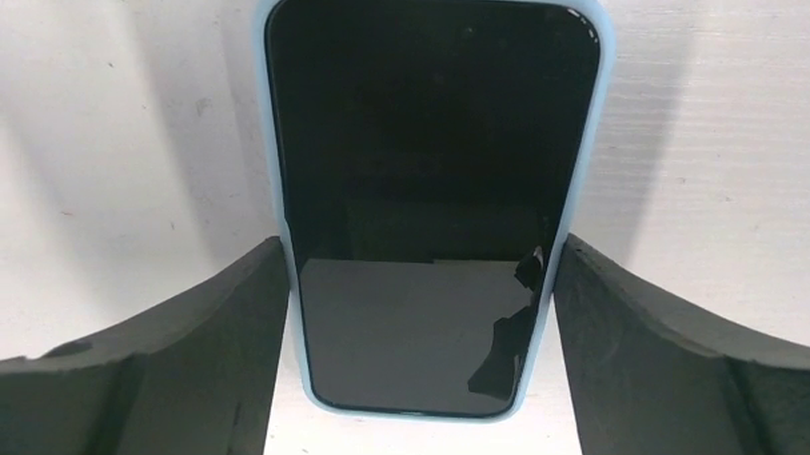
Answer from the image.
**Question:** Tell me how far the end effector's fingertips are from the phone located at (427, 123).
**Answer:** Approximately 47 millimetres.

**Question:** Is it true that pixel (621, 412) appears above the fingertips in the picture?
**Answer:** No.

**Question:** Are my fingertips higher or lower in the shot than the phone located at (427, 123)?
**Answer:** Lower.

